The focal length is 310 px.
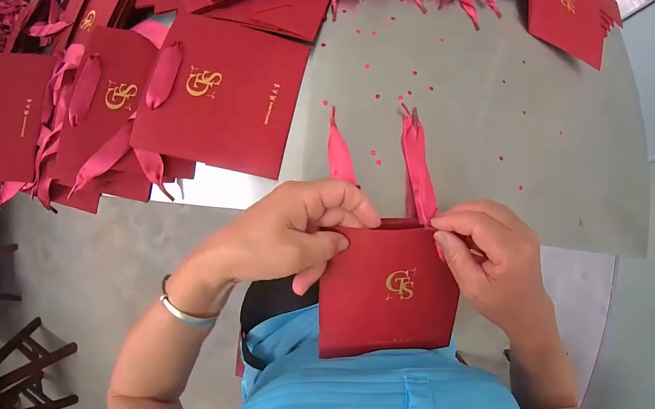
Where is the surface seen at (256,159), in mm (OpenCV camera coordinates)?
(-63, -41, 269)

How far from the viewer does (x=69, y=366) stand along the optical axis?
3.184 ft

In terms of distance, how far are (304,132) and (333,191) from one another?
89 millimetres

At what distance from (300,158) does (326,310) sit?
144 millimetres

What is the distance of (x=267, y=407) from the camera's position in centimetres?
20.2

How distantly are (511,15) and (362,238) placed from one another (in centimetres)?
38.4

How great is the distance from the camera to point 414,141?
285mm

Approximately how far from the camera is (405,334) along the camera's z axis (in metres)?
0.28

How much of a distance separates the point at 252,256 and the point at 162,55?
0.643 feet

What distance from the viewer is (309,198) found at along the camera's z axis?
0.22 m

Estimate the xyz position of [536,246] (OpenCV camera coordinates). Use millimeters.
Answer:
(158, 29, 193)

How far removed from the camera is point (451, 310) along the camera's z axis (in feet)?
0.92

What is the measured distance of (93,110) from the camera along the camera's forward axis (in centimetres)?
21.2

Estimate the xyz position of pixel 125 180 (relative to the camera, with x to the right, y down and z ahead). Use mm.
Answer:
(-193, -27, 250)

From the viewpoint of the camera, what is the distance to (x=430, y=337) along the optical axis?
282mm

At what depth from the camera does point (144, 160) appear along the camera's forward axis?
24.2 cm
